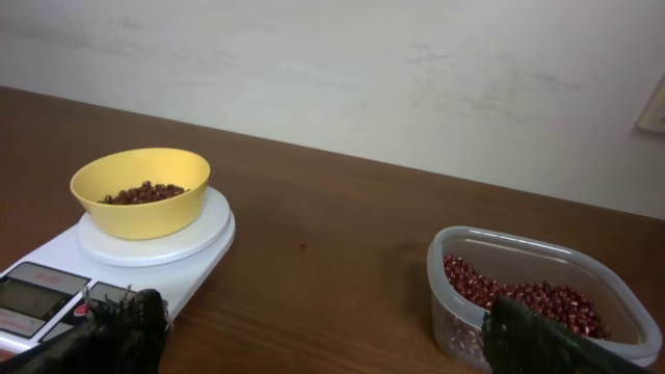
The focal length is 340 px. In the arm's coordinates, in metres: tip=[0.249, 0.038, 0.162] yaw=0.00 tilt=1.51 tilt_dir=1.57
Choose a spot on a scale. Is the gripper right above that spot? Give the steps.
Scale: at (167, 264)
Spot straight below the gripper: below the picture
Gap right in the picture ≈ -0.134 m
Gap up in the picture ≈ 0.167 m
Picture right, in the arm's axes = (cos(yaw), sin(yaw)) = (cos(0.00), sin(0.00)) = (1.000, 0.000)
Picture up, in the arm's axes = (-sin(yaw), cos(yaw)) = (0.000, 1.000)
Move = gap right · picture right + gap up · picture up = -0.134 · (1.000, 0.000) + 0.167 · (0.000, 1.000) = (-0.134, 0.167) m
New position = tip + move = (0.249, 0.038) + (-0.134, 0.167) = (0.115, 0.205) m
Length of the move = √((-0.134)² + 0.167²) = 0.214 m
Lined up (within 0.02 m)? 0.214 ≥ 0.02, so no
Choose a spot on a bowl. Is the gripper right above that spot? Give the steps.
Bowl: at (160, 165)
Spot straight below the gripper: below the picture
Gap right in the picture ≈ -0.182 m
Gap up in the picture ≈ 0.273 m
Picture right, in the arm's axes = (cos(yaw), sin(yaw)) = (cos(0.00), sin(0.00)) = (1.000, 0.000)
Picture up, in the arm's axes = (-sin(yaw), cos(yaw)) = (0.000, 1.000)
Move = gap right · picture right + gap up · picture up = -0.182 · (1.000, 0.000) + 0.273 · (0.000, 1.000) = (-0.182, 0.273) m
New position = tip + move = (0.249, 0.038) + (-0.182, 0.273) = (0.067, 0.311) m
Length of the move = √((-0.182)² + 0.273²) = 0.328 m
Lined up (within 0.02 m)? 0.328 ≥ 0.02, so no
